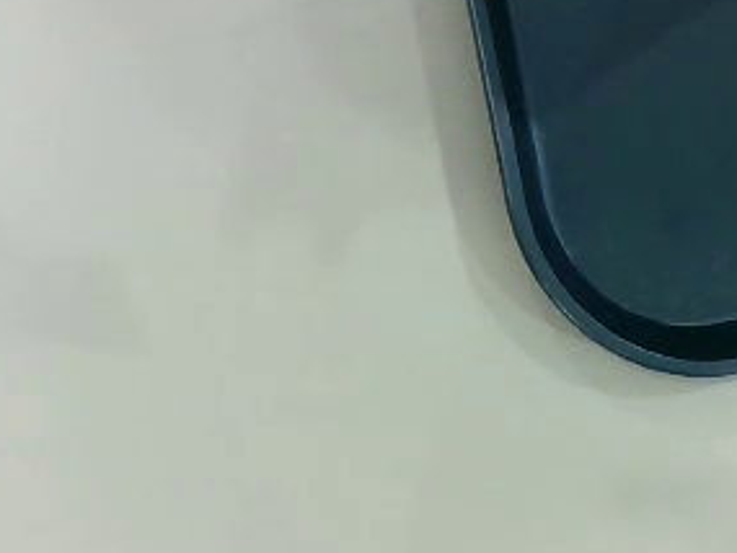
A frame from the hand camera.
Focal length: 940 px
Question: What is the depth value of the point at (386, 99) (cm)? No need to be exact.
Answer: 27 centimetres.

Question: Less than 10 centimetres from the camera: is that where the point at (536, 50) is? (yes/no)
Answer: No.

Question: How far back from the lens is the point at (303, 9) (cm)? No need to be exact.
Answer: 27 centimetres.

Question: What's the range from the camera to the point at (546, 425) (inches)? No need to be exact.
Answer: 11 inches.

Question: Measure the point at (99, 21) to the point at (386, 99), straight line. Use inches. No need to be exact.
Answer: 3 inches.

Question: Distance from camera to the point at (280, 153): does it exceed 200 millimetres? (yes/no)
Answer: Yes.

